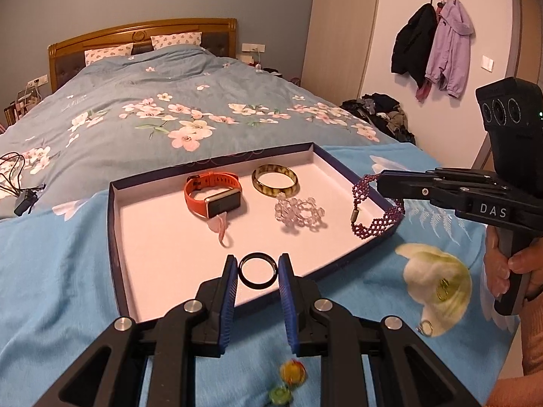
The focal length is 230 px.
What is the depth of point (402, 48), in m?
1.13
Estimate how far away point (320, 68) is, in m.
2.11
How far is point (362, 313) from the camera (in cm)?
17.7
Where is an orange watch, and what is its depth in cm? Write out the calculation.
Pixel: (223, 201)
Edge pixels: (185, 200), (241, 188)
Size in the image = √((241 − 185)² + (200 − 188)²) = 57 px
True size ≈ 6.1 cm
Depth = focal length × true size / size in the image = 230 × 6.1 / 57 = 24.6 cm
